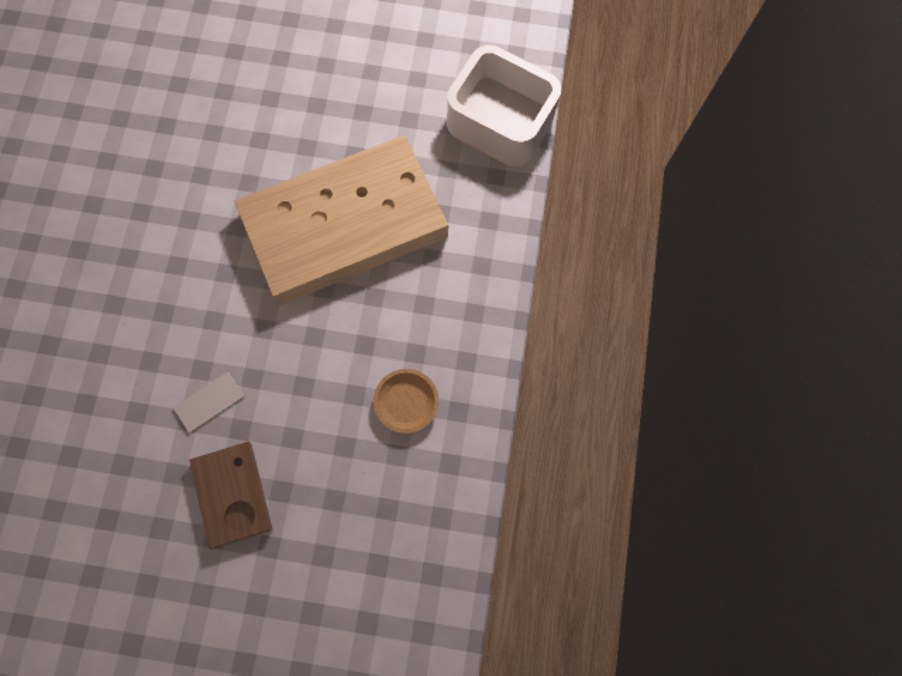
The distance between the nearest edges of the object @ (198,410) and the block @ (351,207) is 0.084 m.
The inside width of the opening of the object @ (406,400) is 0.056 m.
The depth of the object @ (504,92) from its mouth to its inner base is 0.045 m.
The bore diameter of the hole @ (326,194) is 0.013 m.
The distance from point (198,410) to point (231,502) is 0.100 m.
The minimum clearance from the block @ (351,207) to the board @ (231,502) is 0.143 m.
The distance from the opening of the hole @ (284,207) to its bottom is 0.005 m.
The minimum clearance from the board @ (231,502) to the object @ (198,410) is 0.028 m.
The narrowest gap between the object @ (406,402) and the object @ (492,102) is 0.253 m.
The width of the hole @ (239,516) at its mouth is 0.029 m.
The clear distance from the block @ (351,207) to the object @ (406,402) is 0.114 m.
